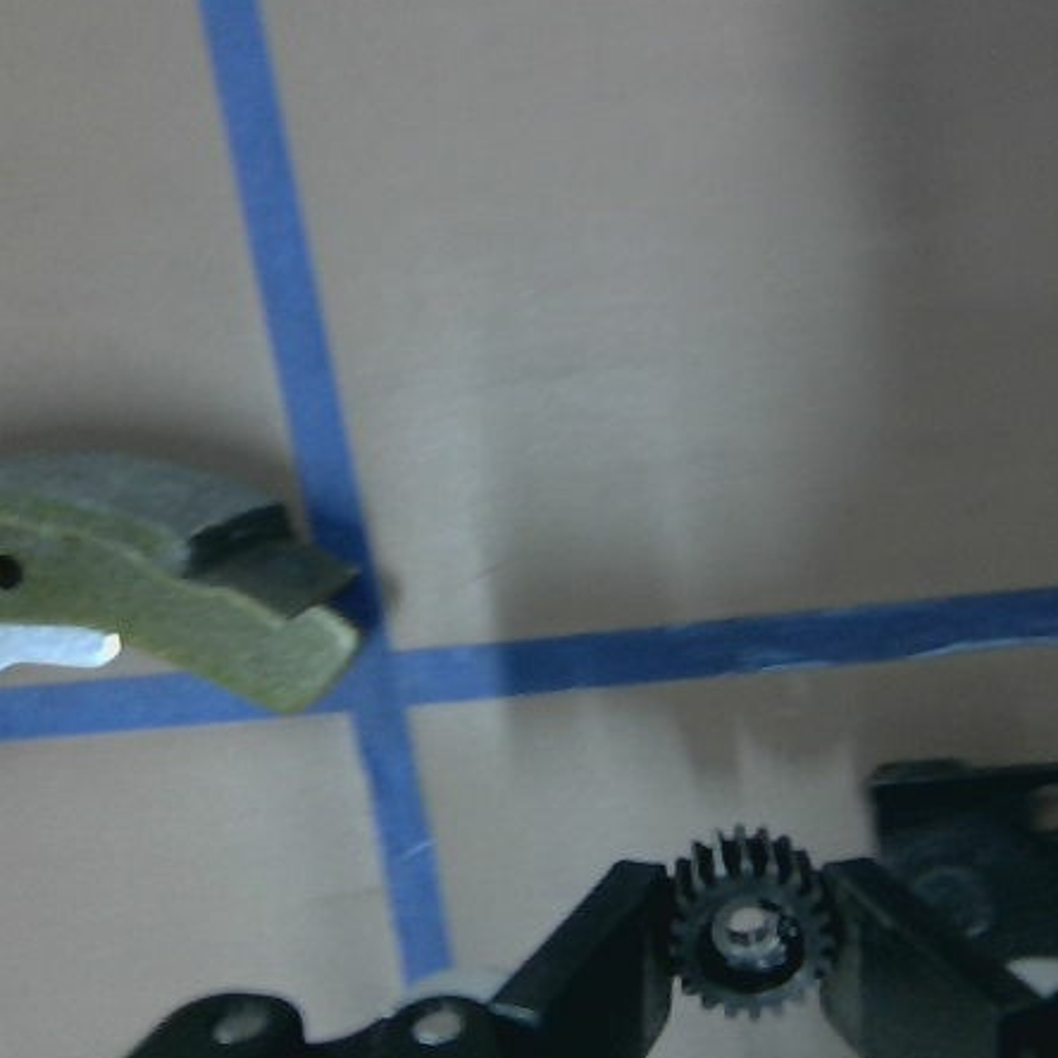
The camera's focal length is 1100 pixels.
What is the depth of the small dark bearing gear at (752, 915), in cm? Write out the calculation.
True span ≈ 2.2 cm
Edges: (752, 835), (752, 1016)
Apparent span = 1016 - 835 = 181 px
Distance = focal length × true span / apparent span = 1100 × 2.2 / 181 = 13.4 cm
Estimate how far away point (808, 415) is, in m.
0.176
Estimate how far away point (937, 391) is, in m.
0.174
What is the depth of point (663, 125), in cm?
17.0
